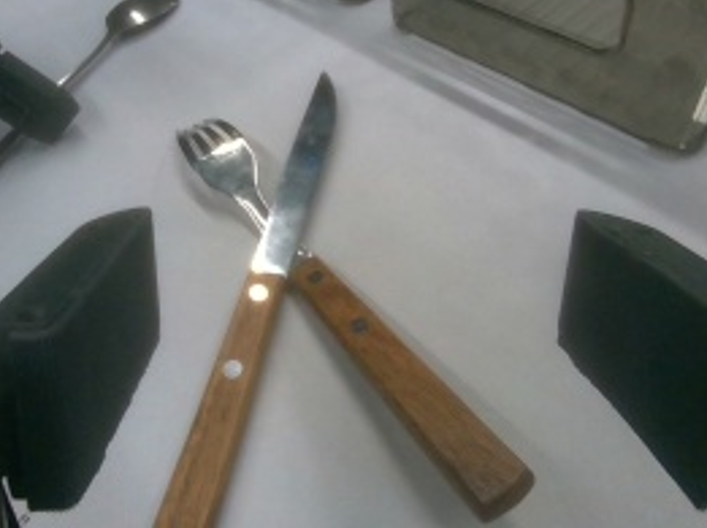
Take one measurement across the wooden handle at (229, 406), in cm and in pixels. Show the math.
True span ≈ 1.4 cm
Endpoints: (204, 397), (248, 413)
Span in the image = √((248 − 204)² + (413 − 397)²) = 47 px
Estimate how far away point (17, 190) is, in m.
0.265
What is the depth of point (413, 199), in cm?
22.4
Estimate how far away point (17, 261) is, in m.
0.238
